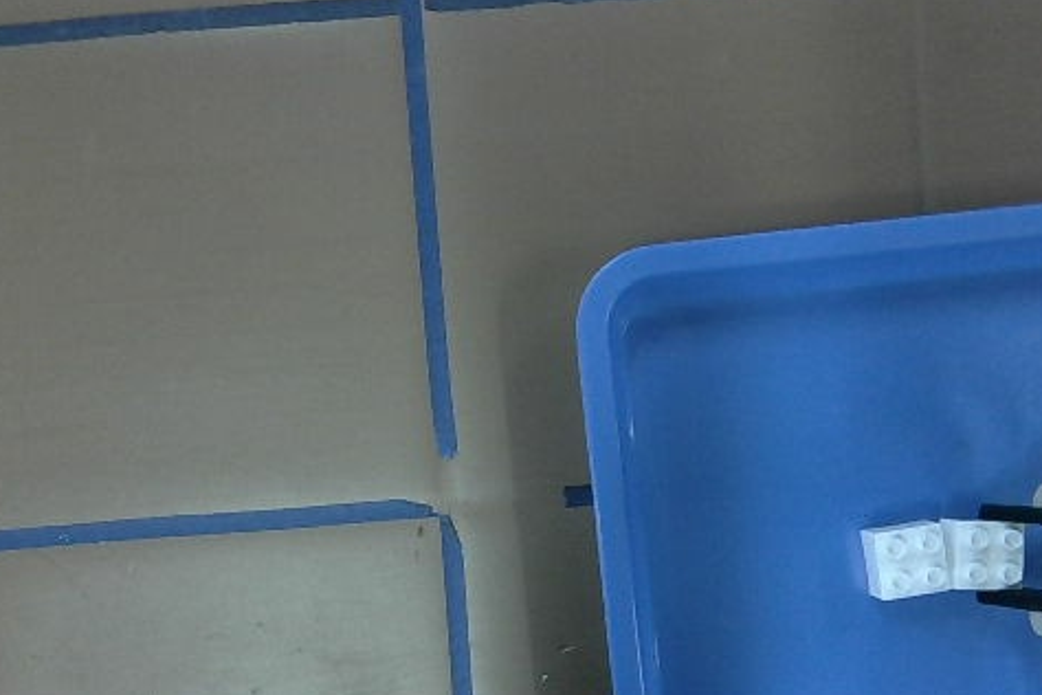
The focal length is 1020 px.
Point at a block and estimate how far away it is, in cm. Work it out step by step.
Position in the image: (904, 555)
Opposite edges: (867, 566), (945, 554)
Apparent size = sqrt((945 - 867)**2 + (566 - 554)**2) = 79 px
Real size ~ 3.6 cm
Distance = focal length * real size / apparent size = 1020 * 3.6 / 79 = 46.5 cm
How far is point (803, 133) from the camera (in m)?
0.487
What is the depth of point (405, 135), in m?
0.489
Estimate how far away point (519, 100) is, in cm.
48.8
